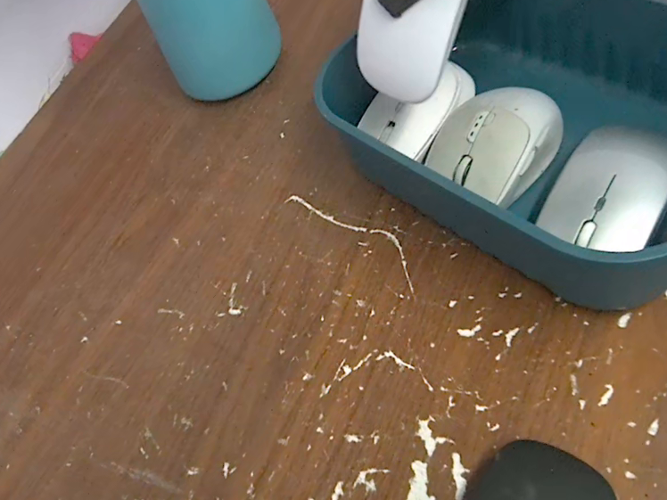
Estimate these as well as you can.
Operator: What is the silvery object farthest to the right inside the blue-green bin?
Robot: It is a computer mouse.
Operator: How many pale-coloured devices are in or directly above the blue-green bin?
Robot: There are four pale-coloured devices.
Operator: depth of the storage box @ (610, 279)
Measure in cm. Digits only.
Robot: 27.9
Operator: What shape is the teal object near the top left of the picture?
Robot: Cylindrical
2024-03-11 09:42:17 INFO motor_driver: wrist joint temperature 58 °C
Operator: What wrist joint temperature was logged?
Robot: 58 °C
